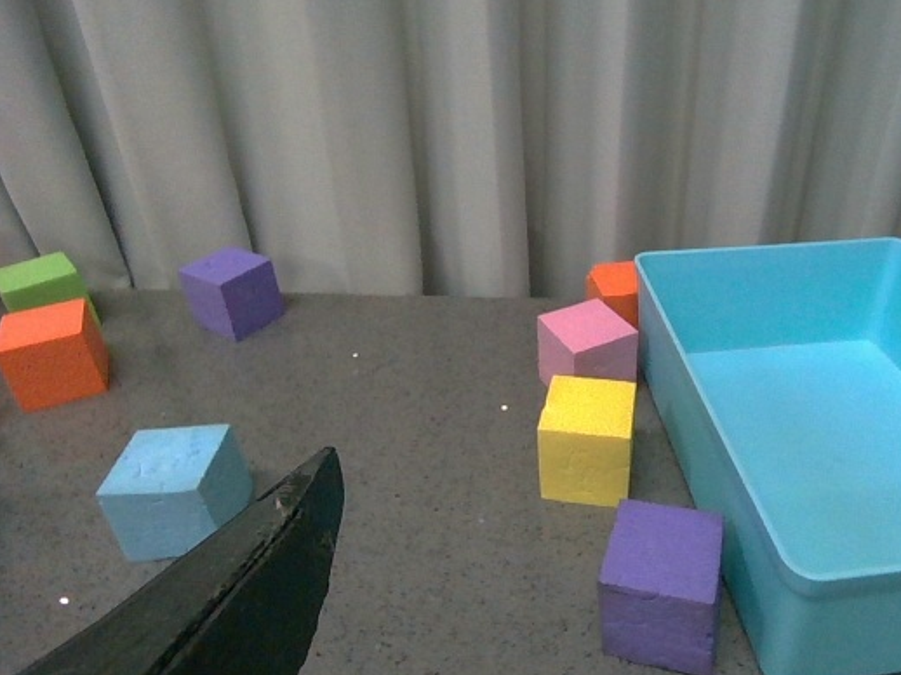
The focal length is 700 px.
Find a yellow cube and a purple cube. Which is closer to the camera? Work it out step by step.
Yellow cube: pixel (587, 411), depth ≈ 44.9 cm
Purple cube: pixel (232, 293), depth ≈ 62.8 cm
Depths: 44.9 < 62.8
Answer: yellow cube
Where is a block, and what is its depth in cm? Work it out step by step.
Pixel: (661, 568)
Endpoints: (650, 664), (672, 507)
Span in the image = √((672 - 650)² + (664 - 507)²) = 159 px
Actual span ≈ 8.1 cm
Distance from the camera = focal length × actual span / span in the image = 700 × 8.1 / 159 = 35.7 cm
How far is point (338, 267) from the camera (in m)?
0.715
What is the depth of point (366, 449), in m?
0.516
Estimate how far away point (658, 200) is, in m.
0.729
